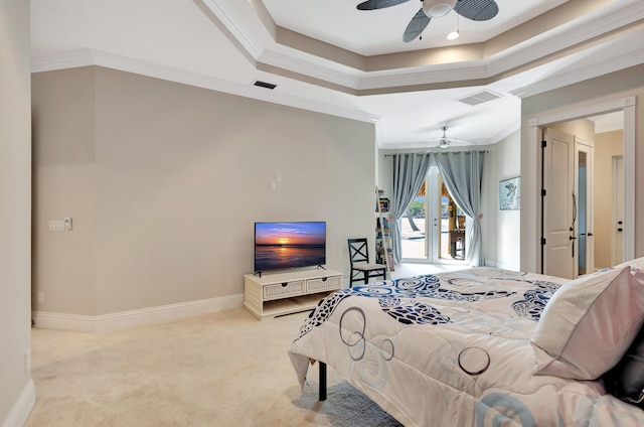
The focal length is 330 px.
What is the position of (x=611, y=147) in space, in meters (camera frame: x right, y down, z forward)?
(5.18, -1.18, 5.91)

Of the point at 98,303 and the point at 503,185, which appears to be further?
the point at 503,185

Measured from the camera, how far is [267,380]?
229cm

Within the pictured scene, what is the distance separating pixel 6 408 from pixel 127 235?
1916mm

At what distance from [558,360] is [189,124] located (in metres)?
3.75

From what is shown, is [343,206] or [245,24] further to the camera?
[343,206]

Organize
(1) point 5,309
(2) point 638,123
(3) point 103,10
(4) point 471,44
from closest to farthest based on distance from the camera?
(1) point 5,309
(3) point 103,10
(2) point 638,123
(4) point 471,44

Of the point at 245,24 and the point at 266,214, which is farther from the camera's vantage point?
the point at 266,214

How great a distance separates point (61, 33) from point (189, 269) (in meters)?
2.45

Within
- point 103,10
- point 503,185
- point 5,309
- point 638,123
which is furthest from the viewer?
point 503,185

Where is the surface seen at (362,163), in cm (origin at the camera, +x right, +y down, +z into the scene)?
(63, -77, 510)

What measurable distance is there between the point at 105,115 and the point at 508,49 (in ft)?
13.6

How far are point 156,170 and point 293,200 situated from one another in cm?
168

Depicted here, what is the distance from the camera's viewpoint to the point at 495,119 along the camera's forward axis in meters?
5.40

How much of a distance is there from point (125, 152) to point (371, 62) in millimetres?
2918

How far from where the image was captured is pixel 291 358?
6.62 feet

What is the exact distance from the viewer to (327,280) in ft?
13.2

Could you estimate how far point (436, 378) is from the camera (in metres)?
1.28

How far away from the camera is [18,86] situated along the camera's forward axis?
1780 millimetres

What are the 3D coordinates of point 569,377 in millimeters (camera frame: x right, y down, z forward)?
(762, 505, 1019)

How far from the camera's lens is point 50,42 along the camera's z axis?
9.71 ft

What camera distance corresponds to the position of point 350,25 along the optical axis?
3295mm

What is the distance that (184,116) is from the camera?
3.65 m
